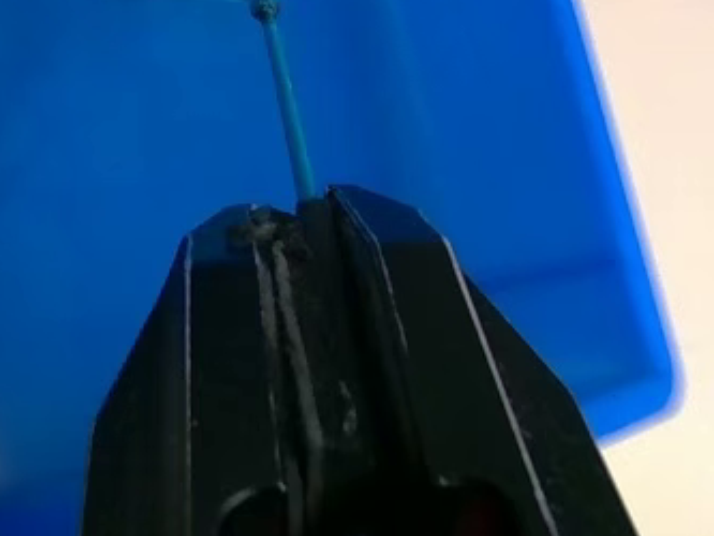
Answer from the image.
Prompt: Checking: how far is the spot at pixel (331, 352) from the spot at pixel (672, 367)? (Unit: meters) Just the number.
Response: 0.194

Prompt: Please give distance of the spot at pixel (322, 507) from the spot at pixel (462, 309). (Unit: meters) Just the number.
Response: 0.019

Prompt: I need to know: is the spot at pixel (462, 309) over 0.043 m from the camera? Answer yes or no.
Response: yes

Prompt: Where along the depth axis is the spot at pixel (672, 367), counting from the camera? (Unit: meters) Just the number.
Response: 0.243

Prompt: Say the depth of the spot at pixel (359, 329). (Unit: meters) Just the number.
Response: 0.072

